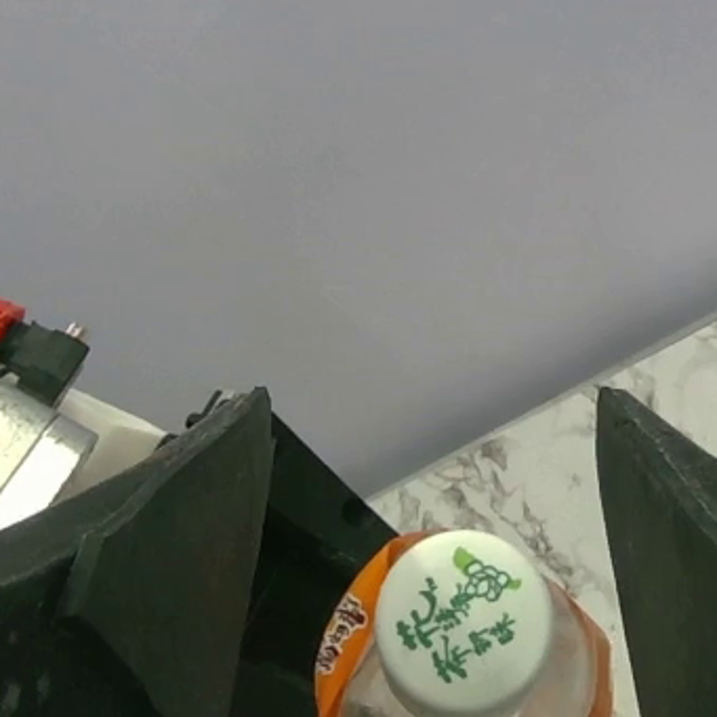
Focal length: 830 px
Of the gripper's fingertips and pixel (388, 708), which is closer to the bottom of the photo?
pixel (388, 708)
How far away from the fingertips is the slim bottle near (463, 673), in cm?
4.4
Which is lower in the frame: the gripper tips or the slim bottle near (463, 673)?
the slim bottle near (463, 673)
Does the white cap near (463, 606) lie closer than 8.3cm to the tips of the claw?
yes
